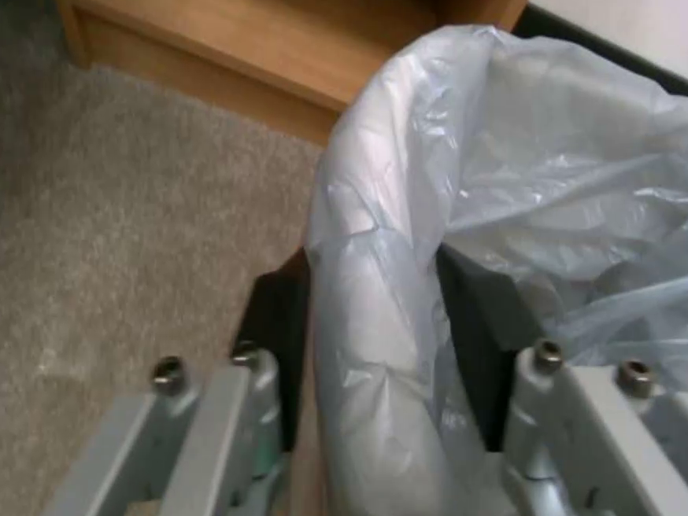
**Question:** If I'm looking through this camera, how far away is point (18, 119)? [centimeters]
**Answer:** 36.2 cm

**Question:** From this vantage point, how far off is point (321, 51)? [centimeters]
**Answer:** 41.1 cm

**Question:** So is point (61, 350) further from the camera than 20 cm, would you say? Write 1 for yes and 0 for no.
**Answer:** 1

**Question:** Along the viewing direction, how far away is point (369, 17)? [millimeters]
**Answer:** 454 mm

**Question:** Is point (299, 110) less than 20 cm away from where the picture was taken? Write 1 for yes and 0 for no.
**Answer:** 0

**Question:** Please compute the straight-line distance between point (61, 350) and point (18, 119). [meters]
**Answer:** 0.184 m

